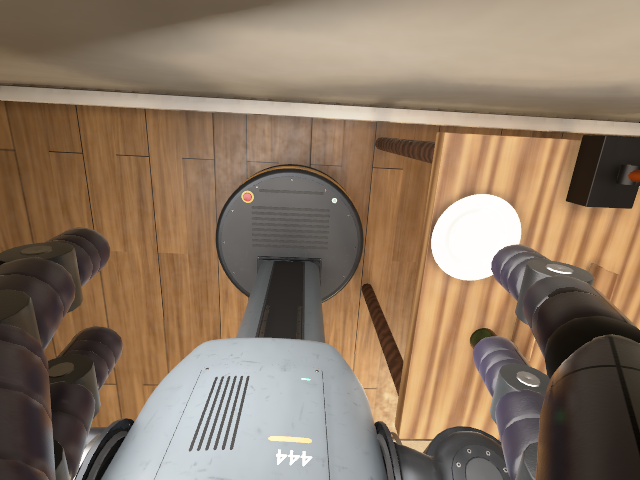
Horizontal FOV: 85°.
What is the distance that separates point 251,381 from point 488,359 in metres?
0.355

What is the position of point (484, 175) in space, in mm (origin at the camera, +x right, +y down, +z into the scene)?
(351, -137, 746)

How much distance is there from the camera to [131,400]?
1899 mm

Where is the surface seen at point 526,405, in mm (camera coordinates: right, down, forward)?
(69, 56, 118)

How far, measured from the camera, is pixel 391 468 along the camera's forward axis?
347 millimetres

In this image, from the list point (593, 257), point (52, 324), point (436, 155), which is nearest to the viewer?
point (52, 324)

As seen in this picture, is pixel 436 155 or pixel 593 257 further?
pixel 593 257

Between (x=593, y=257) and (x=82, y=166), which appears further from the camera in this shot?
(x=82, y=166)

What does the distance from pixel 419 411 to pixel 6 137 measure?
190.0 cm

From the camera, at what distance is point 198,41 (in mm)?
490

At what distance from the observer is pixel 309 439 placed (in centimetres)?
36.5

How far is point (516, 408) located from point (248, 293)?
54.79 inches

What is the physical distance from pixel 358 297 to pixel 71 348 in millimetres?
1674

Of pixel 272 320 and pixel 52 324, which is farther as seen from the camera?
pixel 272 320

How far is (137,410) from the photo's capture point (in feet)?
6.300

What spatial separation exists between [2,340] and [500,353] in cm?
16.1

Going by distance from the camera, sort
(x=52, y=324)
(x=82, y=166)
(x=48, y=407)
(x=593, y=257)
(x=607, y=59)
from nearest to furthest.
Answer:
(x=48, y=407), (x=52, y=324), (x=607, y=59), (x=593, y=257), (x=82, y=166)

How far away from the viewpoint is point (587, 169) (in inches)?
28.03

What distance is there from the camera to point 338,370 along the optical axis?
1.602ft

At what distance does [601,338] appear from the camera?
7.4 centimetres

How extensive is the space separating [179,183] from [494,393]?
63.64 inches

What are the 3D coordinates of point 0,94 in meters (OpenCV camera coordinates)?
(-1.205, -0.549, 1.321)

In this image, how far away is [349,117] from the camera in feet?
4.569
